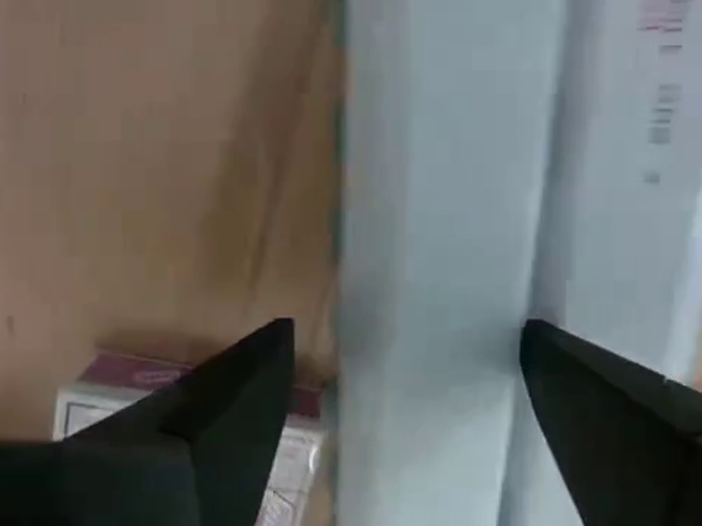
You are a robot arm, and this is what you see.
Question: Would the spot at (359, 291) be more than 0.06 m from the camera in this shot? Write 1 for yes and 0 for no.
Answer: 1

